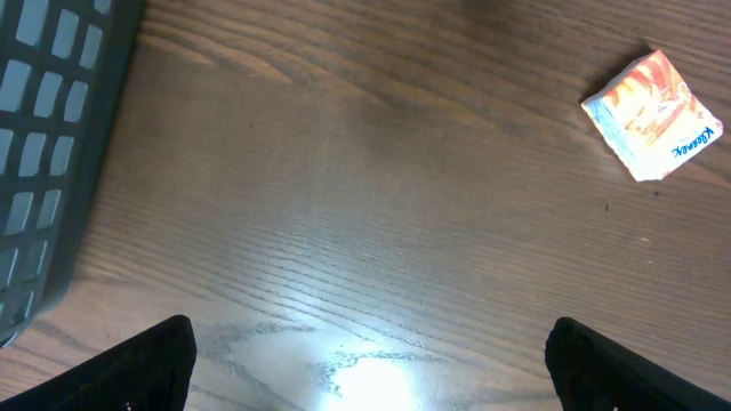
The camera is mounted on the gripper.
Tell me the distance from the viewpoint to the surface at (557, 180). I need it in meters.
About 0.28 meters
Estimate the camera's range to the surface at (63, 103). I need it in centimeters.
About 23 centimeters
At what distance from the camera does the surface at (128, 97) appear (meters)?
About 0.29 meters
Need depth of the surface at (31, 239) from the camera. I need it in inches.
About 9 inches
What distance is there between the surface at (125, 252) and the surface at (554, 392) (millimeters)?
About 366 millimeters
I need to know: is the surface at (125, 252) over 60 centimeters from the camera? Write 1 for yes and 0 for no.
0
